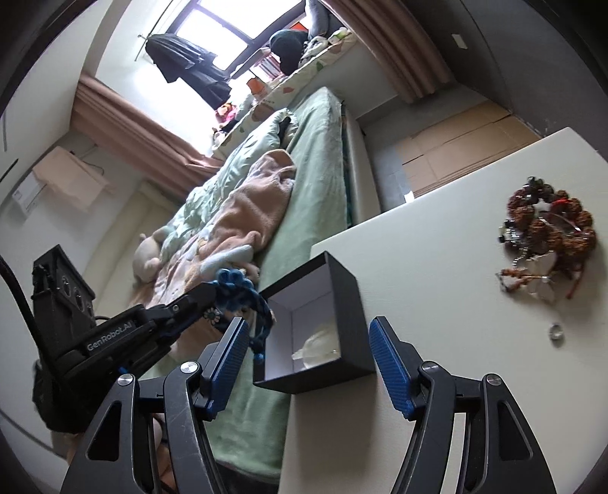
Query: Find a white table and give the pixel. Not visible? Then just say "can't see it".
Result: (x=437, y=266)
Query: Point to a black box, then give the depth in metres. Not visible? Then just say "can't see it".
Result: (x=342, y=300), 0.203 m
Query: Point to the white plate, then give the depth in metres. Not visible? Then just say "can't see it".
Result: can't see it
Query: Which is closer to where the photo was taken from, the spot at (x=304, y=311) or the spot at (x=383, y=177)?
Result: The nearer one is the spot at (x=304, y=311).
